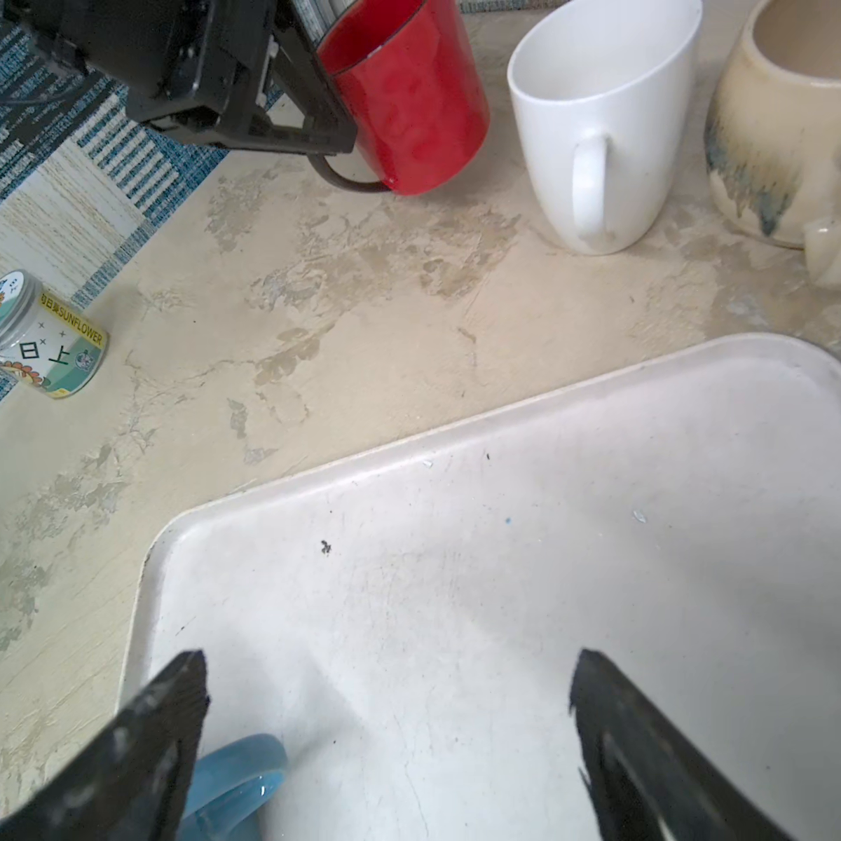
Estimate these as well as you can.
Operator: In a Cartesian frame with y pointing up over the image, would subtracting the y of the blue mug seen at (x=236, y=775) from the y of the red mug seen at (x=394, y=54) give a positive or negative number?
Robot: positive
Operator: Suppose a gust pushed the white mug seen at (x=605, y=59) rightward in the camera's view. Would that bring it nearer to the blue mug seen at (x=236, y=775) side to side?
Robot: no
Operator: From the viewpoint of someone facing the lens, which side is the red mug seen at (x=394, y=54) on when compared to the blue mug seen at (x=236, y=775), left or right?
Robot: left
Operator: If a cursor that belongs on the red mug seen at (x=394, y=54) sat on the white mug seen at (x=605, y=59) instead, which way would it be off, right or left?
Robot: right
